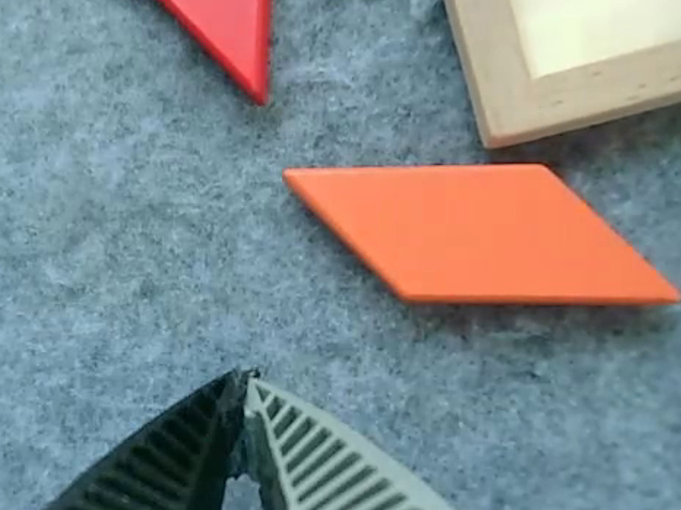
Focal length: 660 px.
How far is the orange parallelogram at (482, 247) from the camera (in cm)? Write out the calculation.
Physical span ≈ 2.5 cm
Edge pixels: (482, 301), (484, 165)
Span in pixels = √((484 - 482)² + (301 - 165)²) = 136 px
Distance = focal length × physical span / span in pixels = 660 × 2.5 / 136 = 12.1 cm
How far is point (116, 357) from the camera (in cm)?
13.9
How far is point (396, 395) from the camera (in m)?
0.130
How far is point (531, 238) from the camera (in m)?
0.119
